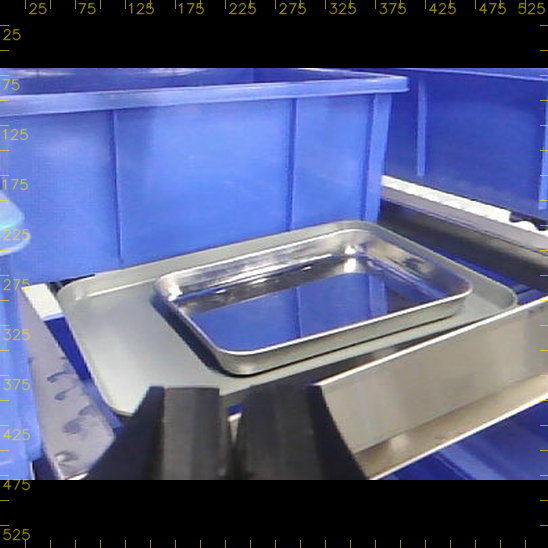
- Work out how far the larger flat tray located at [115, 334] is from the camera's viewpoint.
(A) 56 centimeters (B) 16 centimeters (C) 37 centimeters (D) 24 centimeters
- (A)
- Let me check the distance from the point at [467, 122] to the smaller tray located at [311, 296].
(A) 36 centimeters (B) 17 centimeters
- (A)
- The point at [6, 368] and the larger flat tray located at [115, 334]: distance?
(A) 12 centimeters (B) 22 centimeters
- (B)
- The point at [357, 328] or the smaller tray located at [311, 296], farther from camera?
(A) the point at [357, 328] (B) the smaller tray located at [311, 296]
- (B)
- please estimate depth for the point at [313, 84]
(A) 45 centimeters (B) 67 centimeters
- (B)
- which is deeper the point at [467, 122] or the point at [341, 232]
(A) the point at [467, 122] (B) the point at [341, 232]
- (A)
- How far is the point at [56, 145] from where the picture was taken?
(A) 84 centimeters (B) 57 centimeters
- (B)
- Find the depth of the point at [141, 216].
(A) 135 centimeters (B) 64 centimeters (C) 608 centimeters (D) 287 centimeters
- (B)
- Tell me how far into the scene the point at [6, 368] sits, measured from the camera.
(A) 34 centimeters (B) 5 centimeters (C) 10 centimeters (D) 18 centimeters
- (A)
